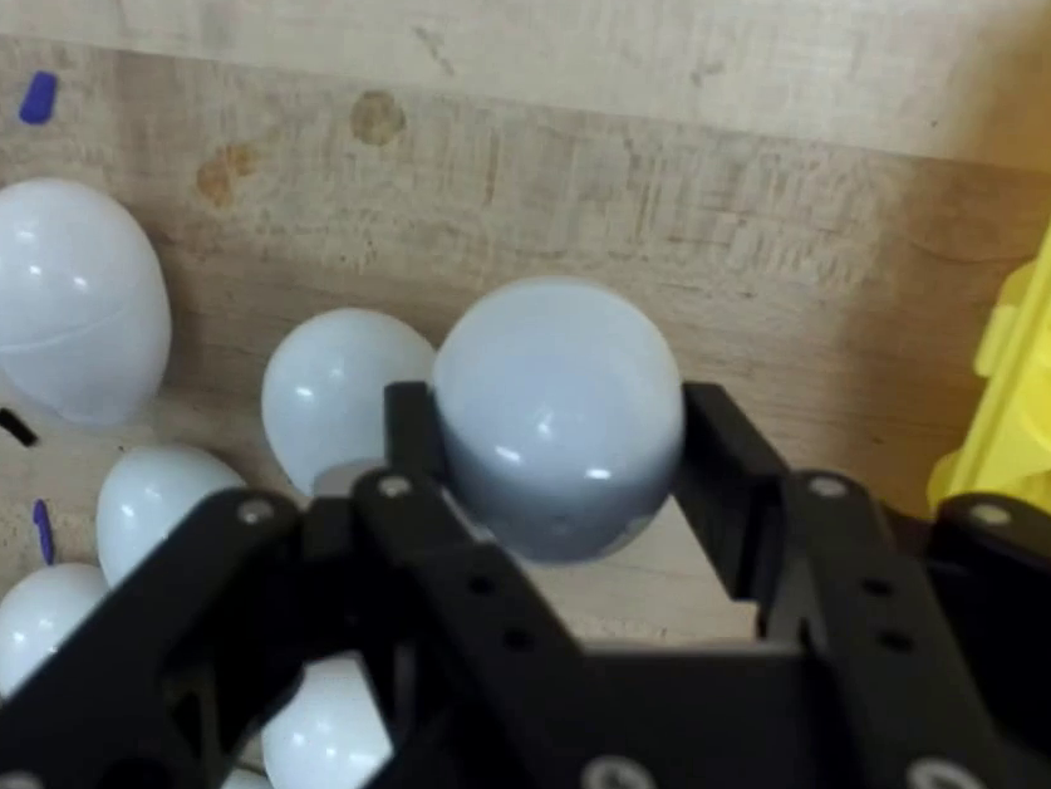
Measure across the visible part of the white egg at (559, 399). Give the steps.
Actual span ≈ 4.8 cm
Endpoints: (533, 279), (595, 558)
Apparent span = √((595 − 533)² + (558 − 279)²) = 286 px
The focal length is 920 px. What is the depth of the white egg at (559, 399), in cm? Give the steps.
Distance from the camera = focal length × actual span ÷ apparent span = 920 × 4.8 ÷ 286 = 15.4 cm
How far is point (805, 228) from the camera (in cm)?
20.4
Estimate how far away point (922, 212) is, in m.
0.20
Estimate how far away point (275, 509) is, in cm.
11.7
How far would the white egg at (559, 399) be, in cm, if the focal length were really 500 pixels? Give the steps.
Distance from the camera = focal length × actual span ÷ apparent span = 500 × 4.8 ÷ 286 = 8.4 cm
